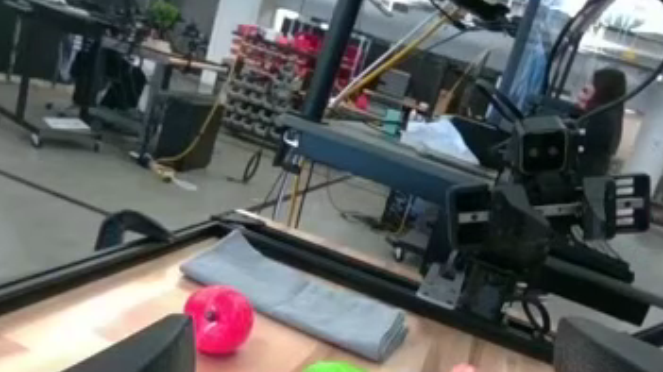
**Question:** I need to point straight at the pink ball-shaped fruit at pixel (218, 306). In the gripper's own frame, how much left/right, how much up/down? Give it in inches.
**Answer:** You'd move 3.4 inches to the left and 5.5 inches down.

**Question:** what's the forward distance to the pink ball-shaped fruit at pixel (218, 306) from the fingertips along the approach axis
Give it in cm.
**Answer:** 29.4 centimeters.

